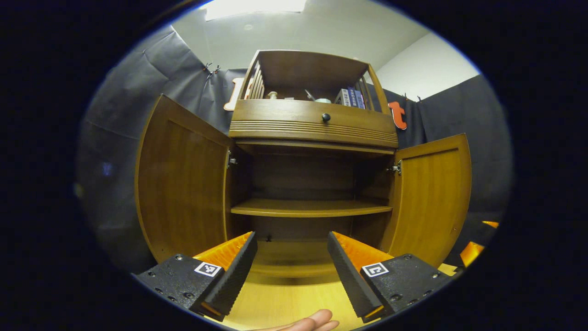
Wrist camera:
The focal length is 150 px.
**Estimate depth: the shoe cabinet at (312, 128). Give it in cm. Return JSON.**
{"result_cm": 36.8}

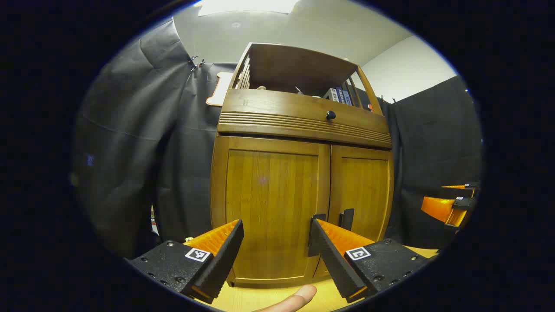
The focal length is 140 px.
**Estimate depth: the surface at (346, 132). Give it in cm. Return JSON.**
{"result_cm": 31.9}

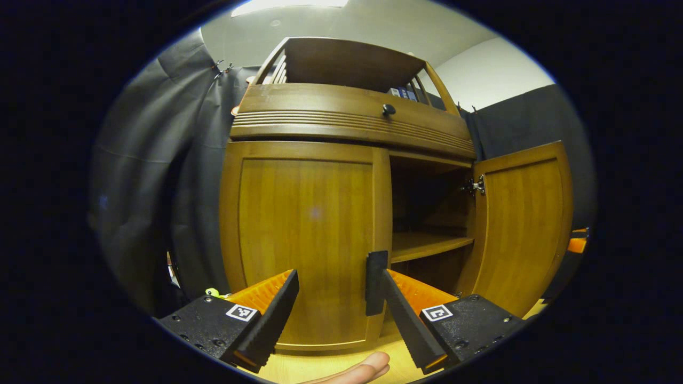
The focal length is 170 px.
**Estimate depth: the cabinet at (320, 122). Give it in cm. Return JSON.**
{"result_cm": 23.8}

